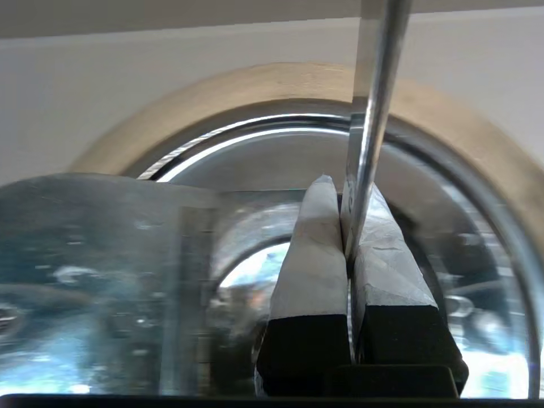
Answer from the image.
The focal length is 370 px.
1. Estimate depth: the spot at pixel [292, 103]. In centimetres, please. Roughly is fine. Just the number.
23
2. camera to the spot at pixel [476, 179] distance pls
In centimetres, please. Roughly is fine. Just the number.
20
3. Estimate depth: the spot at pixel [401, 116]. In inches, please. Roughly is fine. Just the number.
9
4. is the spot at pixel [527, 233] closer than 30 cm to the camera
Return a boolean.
True
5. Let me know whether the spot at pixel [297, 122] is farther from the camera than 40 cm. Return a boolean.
False
